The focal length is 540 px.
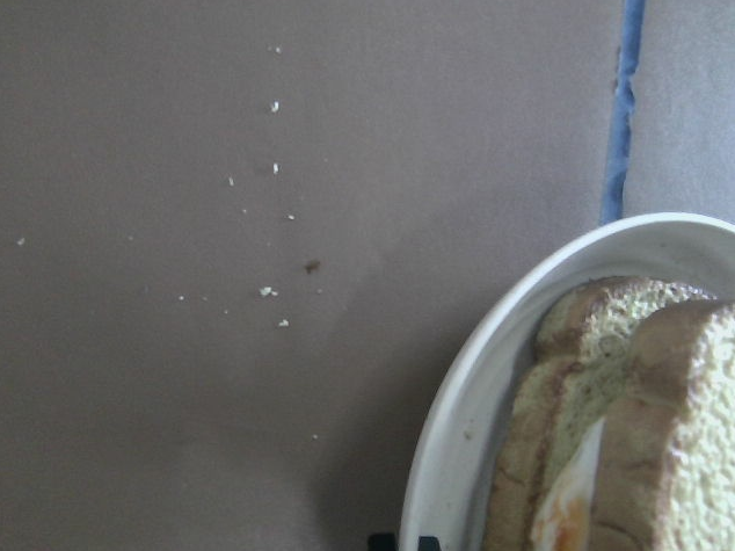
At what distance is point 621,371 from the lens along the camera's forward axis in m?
0.153

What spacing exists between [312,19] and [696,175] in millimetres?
162

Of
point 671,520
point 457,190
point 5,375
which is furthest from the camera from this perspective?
point 457,190

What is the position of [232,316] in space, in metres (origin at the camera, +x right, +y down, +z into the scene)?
(-0.041, 0.012, 0.163)

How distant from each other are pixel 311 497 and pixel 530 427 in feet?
0.231

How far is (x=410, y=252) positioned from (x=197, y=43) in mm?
92

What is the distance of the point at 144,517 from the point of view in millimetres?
154

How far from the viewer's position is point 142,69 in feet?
0.519

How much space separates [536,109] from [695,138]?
7.4cm

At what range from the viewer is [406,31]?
7.18 inches

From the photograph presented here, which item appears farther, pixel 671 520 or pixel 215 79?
pixel 215 79

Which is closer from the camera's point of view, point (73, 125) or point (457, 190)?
point (73, 125)

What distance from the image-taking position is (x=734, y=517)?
0.126 metres

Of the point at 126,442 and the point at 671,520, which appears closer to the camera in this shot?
the point at 671,520

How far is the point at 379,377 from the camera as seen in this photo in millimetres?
176

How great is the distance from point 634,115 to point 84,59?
0.192 meters

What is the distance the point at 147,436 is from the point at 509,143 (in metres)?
0.152

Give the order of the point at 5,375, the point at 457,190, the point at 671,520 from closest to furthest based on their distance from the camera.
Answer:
the point at 671,520, the point at 5,375, the point at 457,190

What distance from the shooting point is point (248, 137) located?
16.6 cm

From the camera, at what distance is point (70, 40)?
153 millimetres

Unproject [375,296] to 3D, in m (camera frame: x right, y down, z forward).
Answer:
(0.002, 0.007, 0.176)

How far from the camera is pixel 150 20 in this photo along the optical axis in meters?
0.159

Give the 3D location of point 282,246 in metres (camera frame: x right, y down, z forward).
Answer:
(-0.027, -0.009, 0.168)
